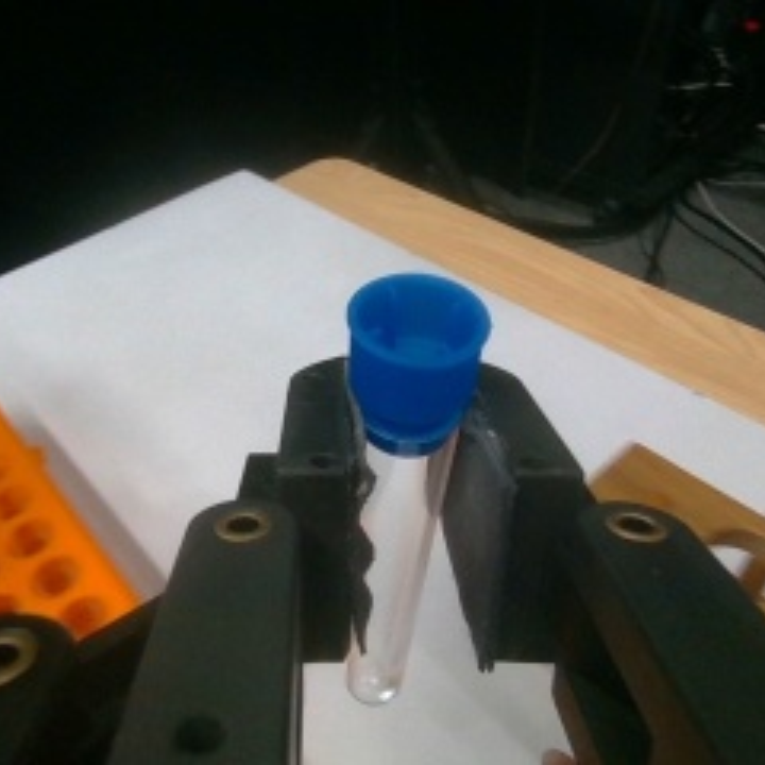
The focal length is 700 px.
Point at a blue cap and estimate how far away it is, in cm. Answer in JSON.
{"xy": [419, 320], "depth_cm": 7.7}
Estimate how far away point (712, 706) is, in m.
0.047
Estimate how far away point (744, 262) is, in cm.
150.0
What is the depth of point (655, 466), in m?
0.208
